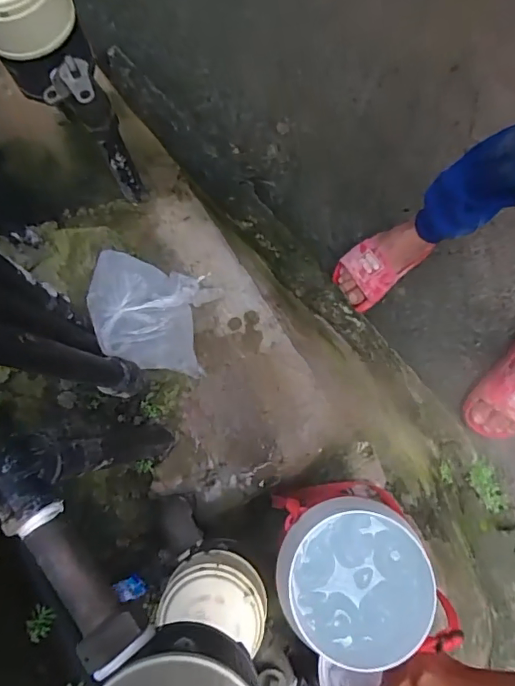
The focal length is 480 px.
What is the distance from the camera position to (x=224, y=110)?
105.2 cm

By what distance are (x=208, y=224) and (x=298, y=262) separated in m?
0.272

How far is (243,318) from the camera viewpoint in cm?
57.5

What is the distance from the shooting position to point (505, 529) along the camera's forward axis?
2.614 ft

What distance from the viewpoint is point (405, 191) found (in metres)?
1.017

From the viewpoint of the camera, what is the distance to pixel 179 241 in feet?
1.947

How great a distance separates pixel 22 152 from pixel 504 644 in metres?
0.944

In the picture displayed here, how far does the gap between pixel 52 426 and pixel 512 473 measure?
778 mm

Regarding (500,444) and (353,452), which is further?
(500,444)

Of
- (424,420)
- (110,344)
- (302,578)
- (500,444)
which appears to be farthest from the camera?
(500,444)

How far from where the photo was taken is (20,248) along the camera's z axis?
568 mm

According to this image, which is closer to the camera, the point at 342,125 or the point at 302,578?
the point at 302,578

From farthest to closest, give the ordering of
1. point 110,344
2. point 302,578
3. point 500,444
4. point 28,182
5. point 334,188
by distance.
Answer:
point 334,188
point 500,444
point 28,182
point 110,344
point 302,578

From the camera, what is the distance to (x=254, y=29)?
1.197 m

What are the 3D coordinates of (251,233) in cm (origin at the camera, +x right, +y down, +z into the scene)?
(-1.1, -19.4, 85.4)

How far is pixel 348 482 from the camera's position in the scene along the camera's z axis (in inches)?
22.36

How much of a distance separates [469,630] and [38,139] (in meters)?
0.816

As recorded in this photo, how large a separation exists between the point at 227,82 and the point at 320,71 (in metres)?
0.211

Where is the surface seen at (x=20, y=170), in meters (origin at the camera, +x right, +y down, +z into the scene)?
(-0.307, -0.224, 0.625)

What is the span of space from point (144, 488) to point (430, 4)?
4.362ft

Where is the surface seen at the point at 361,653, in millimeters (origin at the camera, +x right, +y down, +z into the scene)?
(78, 231, 360)

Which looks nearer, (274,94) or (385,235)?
(385,235)

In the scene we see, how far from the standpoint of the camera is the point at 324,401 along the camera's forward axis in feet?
1.831
